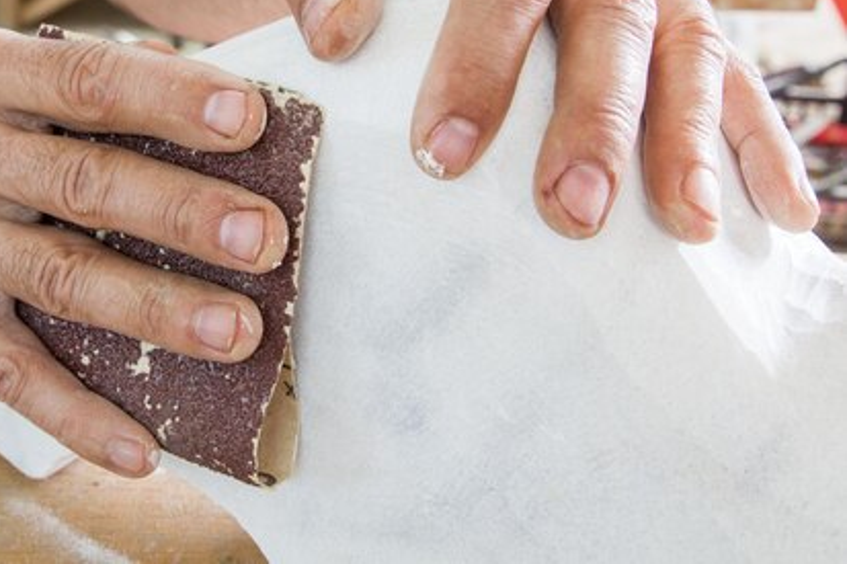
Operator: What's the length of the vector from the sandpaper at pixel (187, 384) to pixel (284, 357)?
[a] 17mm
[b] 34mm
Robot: [b] 34mm
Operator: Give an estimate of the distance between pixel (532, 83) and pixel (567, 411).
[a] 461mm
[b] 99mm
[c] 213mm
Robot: [b] 99mm
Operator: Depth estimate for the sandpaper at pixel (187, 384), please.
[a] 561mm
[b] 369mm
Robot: [a] 561mm
